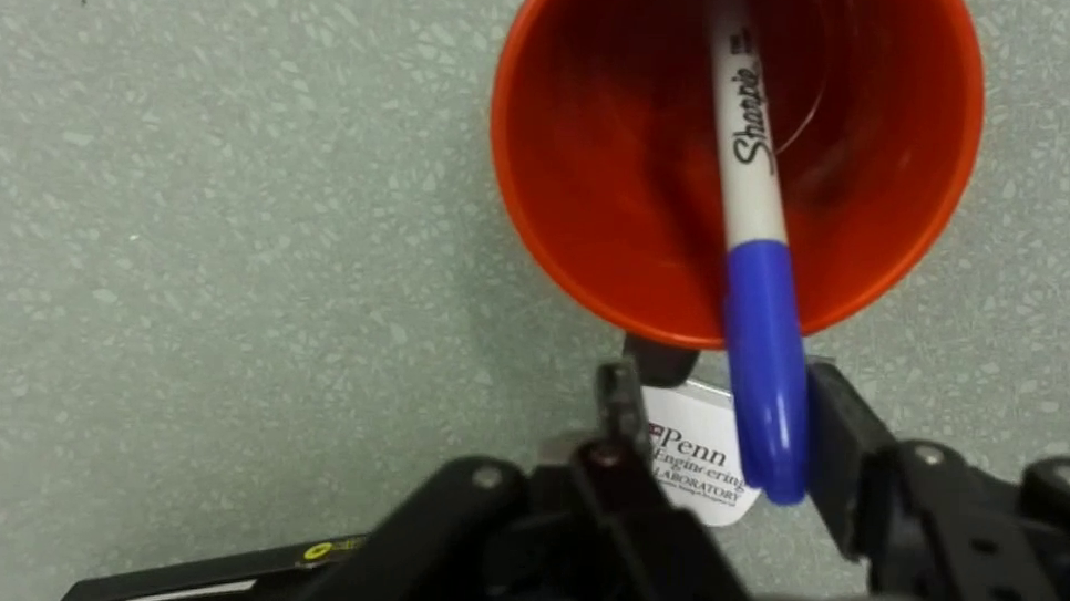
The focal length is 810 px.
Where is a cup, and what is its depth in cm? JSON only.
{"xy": [867, 47], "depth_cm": 18.5}
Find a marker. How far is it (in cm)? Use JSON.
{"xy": [764, 359], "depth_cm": 15.5}
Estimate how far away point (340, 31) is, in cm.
23.5
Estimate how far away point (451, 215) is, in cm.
25.7
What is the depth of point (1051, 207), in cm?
23.1
